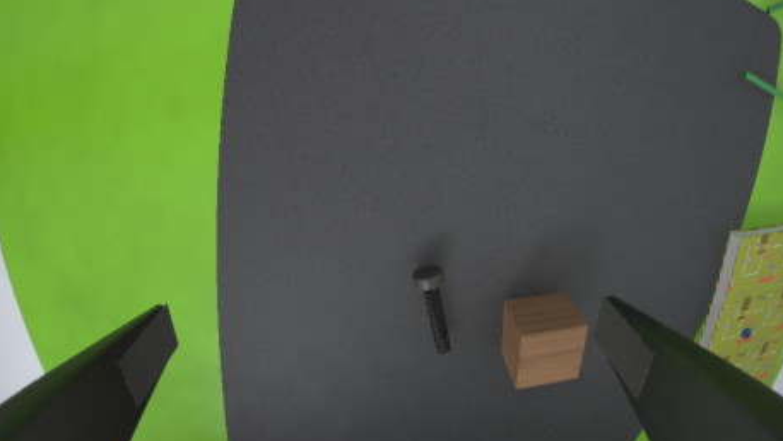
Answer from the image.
Input: Report the horizontal and vertical correction that brings the gripper in line with the cube located at (542,339). Reply in plain English.
Output: Shift 9.3 cm to the right and 8.5 cm down.
Input: What's the lateral misalignment of the book located at (761,293) relative to the jaws? Reply in plain English.
Output: 32.7 cm to the right, more or less.
Input: What distance separates the bolt located at (429,282) from the camera? Reply in plain English.
Output: About 24.0 cm from the camera.
Input: Determine if the bolt located at (429,282) is positioned left of the end effector. Answer yes or no.
Output: no
Input: What's the distance to the cube located at (542,339) from the camera position? Reply in plain English.
Output: That's 22.6 cm.
Input: how much further does the gripper need to advance to be level with the book located at (761,293)
Reply in plain English.
Output: About 13.8 cm.
